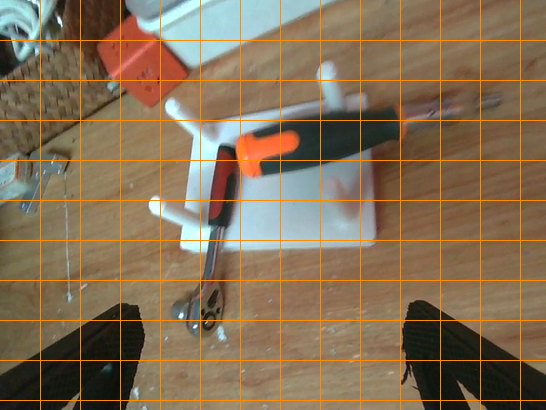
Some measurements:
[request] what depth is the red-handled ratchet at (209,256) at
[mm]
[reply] 258 millimeters.
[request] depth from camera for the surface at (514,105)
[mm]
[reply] 233 millimeters.
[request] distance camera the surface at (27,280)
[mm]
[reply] 357 millimeters.
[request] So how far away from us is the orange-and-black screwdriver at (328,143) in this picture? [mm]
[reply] 224 millimeters.
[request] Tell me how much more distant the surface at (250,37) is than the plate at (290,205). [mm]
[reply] 81 millimeters.
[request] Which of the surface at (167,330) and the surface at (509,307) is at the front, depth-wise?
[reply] The surface at (509,307).
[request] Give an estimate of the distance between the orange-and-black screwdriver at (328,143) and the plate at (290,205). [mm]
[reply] 58 millimeters.
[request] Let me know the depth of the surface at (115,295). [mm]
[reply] 308 millimeters.
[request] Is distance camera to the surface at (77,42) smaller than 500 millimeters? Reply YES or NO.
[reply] YES.
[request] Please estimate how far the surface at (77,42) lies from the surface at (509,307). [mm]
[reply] 421 millimeters.
